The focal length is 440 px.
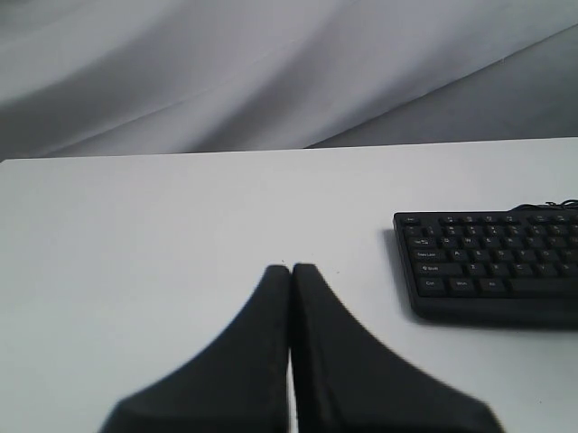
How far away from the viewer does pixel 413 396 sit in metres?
0.059

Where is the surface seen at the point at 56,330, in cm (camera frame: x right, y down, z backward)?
(-18.3, 10.6, -35.6)

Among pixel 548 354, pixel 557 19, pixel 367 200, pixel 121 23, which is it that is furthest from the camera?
pixel 557 19

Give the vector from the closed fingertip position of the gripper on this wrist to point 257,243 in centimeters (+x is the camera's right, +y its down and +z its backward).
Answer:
(-3.2, 1.6, -33.8)

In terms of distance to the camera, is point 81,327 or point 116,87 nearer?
point 81,327

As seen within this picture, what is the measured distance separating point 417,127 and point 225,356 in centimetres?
89.1

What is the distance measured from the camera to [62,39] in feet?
2.318

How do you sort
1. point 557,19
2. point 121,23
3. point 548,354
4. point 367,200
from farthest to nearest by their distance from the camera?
point 557,19 → point 121,23 → point 367,200 → point 548,354

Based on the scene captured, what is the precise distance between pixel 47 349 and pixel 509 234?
1.316 ft

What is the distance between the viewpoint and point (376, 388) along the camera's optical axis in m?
0.062

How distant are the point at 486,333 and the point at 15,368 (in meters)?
0.358

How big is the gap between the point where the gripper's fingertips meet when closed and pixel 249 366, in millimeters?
52

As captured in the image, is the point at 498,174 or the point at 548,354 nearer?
the point at 548,354

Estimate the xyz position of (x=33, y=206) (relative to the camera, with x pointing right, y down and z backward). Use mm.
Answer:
(-286, 11, -507)

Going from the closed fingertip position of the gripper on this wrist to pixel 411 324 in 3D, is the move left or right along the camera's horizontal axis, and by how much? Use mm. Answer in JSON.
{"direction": "right", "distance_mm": 100}

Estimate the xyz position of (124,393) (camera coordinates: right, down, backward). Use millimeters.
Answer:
(-110, 134, -304)

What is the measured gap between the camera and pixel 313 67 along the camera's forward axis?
31.98 inches

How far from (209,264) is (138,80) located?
466 mm

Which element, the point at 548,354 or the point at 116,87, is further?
the point at 116,87

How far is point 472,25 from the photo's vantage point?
800 mm

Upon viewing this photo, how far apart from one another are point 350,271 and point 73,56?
585mm

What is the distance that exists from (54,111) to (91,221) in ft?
1.234

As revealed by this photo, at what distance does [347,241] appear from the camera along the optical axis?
46.2 cm

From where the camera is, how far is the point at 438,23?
2.589 feet

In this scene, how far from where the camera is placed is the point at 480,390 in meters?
0.321

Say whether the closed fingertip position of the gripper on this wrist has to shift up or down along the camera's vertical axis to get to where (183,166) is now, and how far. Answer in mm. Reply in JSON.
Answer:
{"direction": "up", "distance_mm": 71}

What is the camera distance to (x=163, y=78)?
77.3 centimetres
